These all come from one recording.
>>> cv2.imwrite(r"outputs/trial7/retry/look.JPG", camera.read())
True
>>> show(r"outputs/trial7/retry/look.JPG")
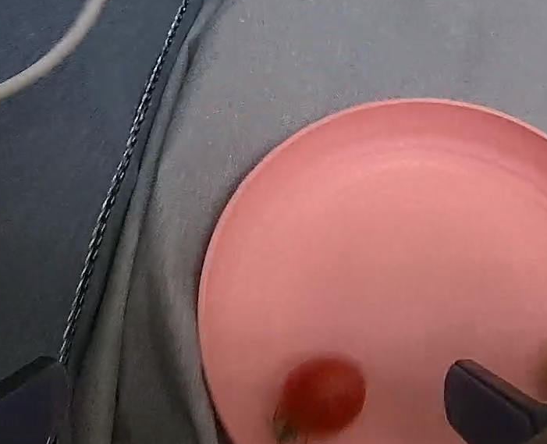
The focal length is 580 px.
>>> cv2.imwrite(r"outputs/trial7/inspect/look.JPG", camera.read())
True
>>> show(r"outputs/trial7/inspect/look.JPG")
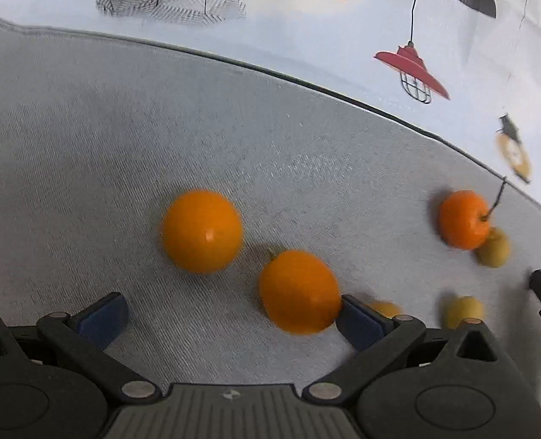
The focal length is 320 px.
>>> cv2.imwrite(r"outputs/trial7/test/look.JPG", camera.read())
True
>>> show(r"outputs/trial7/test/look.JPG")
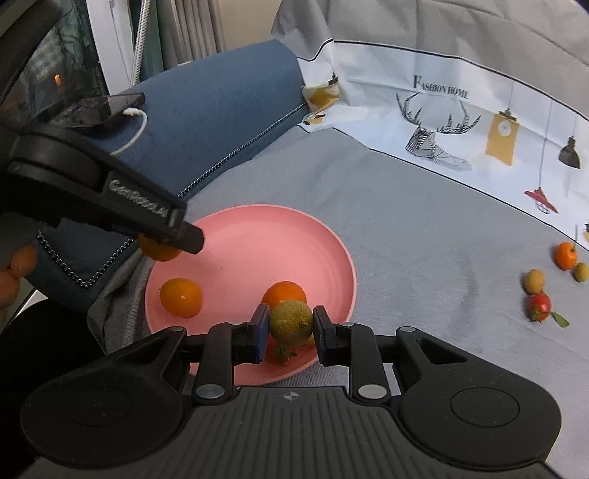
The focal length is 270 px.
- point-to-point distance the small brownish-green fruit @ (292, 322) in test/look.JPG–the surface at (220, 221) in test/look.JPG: 8 inches.
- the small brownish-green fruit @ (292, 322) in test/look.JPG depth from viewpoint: 5 inches.
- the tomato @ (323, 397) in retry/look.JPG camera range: 8 inches.
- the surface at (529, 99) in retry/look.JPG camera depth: 12 inches.
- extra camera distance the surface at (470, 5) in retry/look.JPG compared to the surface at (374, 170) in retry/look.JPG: 3 inches.
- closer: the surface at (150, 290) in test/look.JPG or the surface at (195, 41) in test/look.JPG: The surface at (150, 290) in test/look.JPG.
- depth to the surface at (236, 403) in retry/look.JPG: 8 inches.
